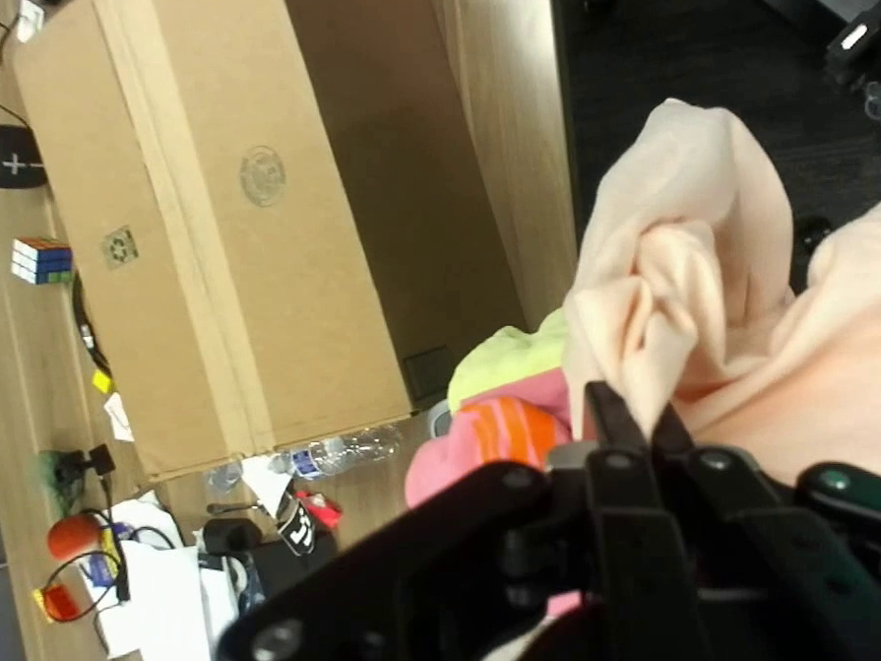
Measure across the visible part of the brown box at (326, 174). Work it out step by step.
Real size ≈ 42.8 cm
Edges: (74, 250), (467, 132)
Size in pixels = √((467 − 74)² + (250 − 132)²) = 410 px
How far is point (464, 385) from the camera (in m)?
0.466
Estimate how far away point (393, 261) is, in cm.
61.6
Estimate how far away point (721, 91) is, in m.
1.375
